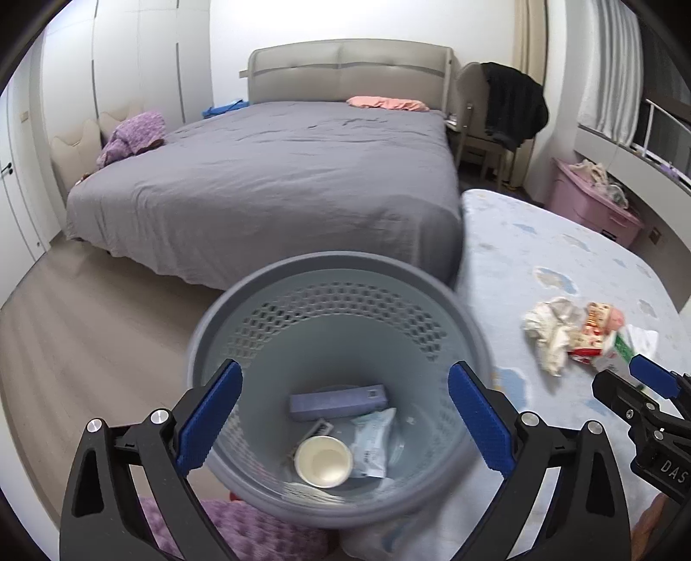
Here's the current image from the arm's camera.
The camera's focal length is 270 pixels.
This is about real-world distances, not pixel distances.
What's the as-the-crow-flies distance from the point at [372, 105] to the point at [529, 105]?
1136 mm
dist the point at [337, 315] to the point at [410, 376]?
131 mm
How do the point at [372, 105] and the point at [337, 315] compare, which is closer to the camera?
the point at [337, 315]
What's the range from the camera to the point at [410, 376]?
340 mm
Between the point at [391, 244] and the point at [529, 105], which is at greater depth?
the point at [529, 105]
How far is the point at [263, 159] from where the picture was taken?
517 mm
